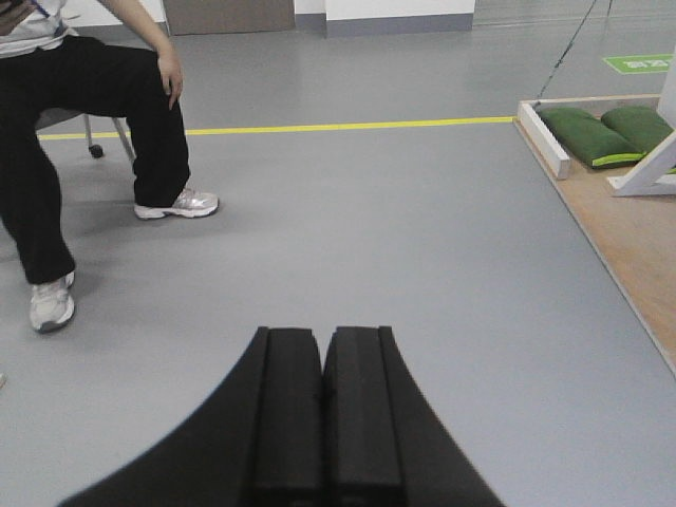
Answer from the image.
- What's the camera's distance to the spot at (x=539, y=277)?
- 1.45m
- What's the camera's distance to the spot at (x=385, y=227)?
- 1.70m
- What's the camera's distance to the spot at (x=109, y=189)?
- 2.03m
- What's the camera's distance to the spot at (x=237, y=109)?
- 2.64m
- What's the camera's distance to the spot at (x=479, y=188)?
- 1.85m
